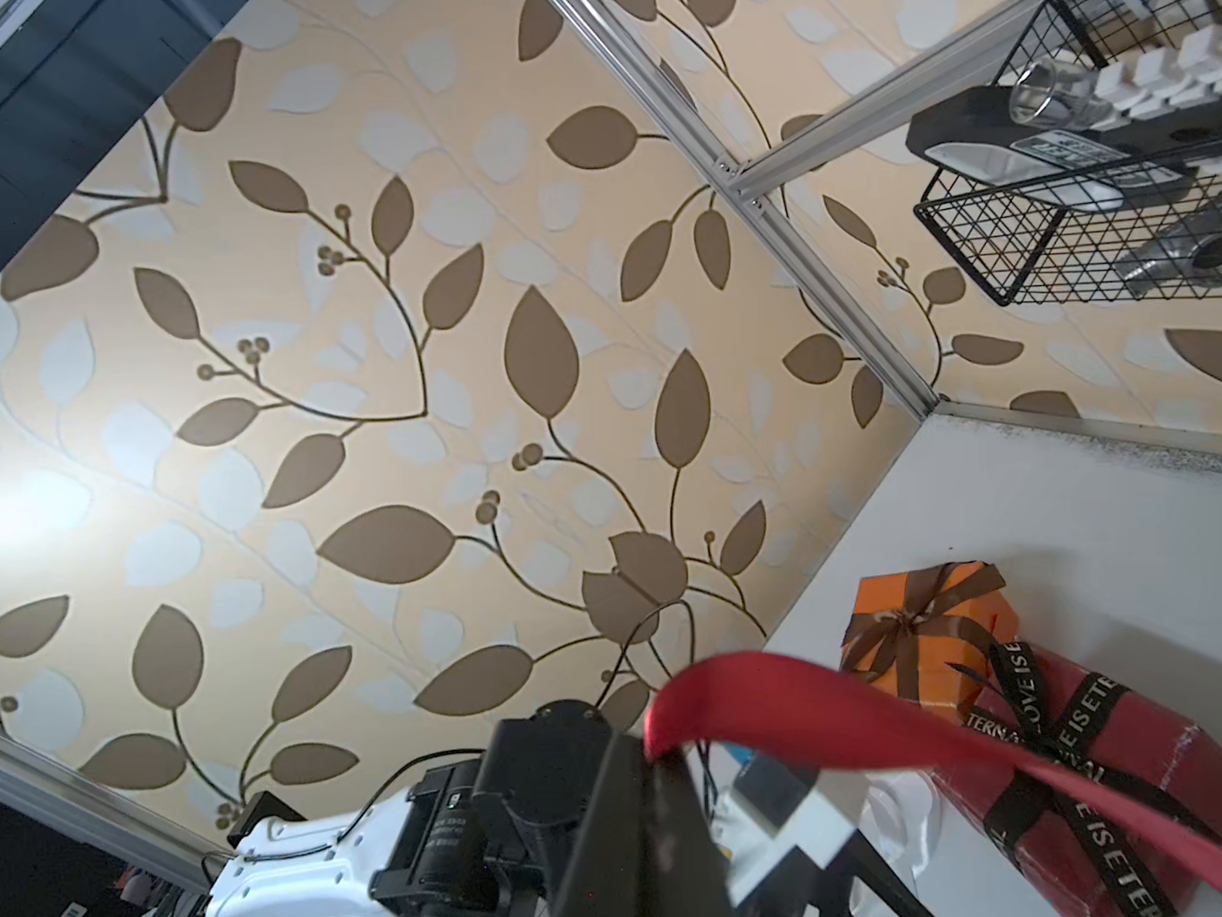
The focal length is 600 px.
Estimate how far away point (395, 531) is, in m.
0.783
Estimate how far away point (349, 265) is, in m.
0.729
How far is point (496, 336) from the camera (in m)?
0.784
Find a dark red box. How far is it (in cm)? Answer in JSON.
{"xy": [1150, 741], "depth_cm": 38.5}
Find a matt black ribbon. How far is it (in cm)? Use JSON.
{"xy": [1060, 741], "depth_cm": 42.2}
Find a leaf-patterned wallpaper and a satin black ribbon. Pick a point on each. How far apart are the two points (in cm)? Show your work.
Leaf-patterned wallpaper: at (351, 458), depth ≈ 75.8 cm
Satin black ribbon: at (882, 633), depth ≈ 59.5 cm
Gap in the image plane ≈ 62.3 cm
Depth gap = 75.8 − 59.5 = 16.3 cm
Total distance = √(gap in the image plane² + depth gap²) = √(62.3² + 16.3²) = 64.4 cm
